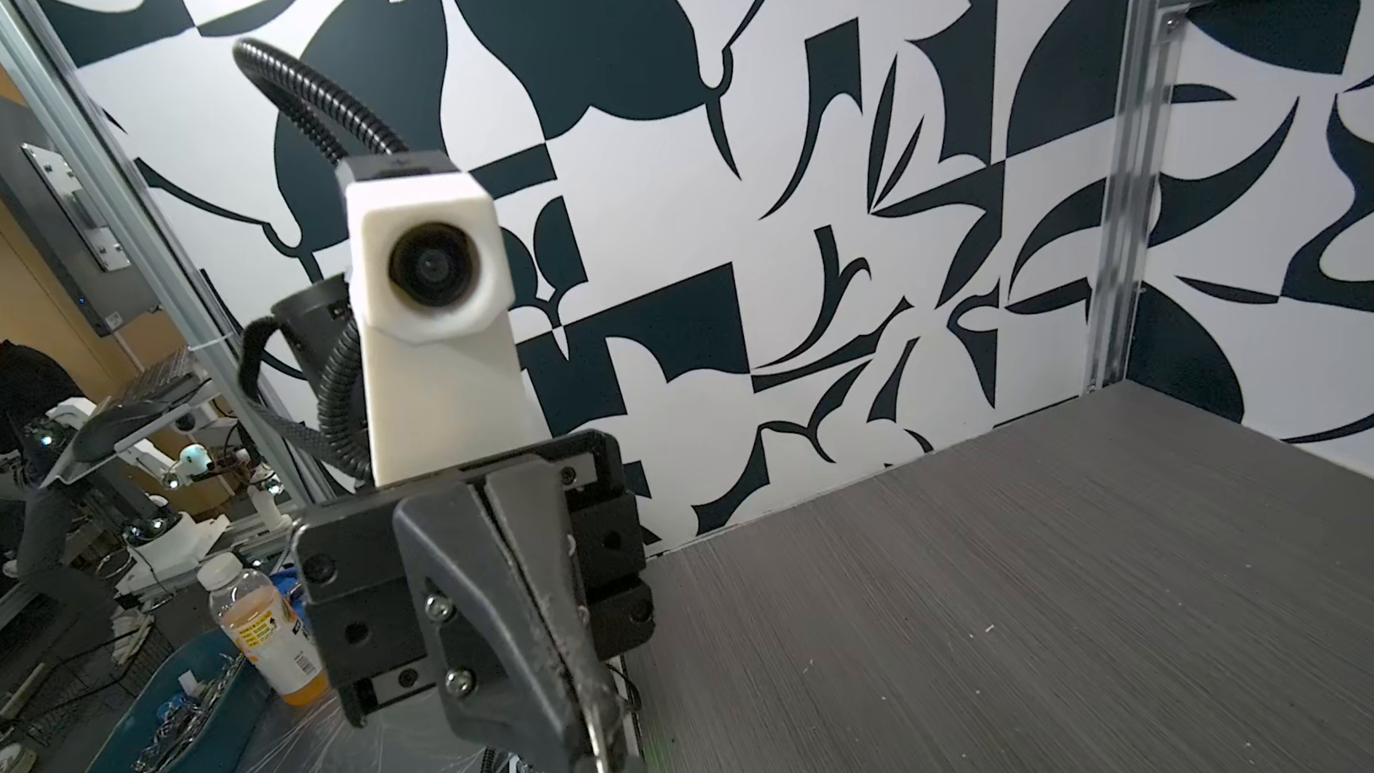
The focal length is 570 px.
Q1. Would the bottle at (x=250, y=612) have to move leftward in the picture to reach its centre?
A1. No.

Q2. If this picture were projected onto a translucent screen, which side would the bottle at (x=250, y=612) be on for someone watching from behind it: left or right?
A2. Right.

